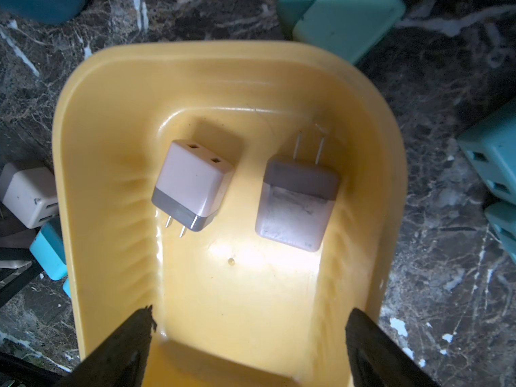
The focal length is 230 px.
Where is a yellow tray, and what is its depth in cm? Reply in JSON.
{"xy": [253, 301], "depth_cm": 18.1}
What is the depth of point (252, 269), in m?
0.175
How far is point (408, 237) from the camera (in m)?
0.143
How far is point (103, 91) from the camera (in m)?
0.116
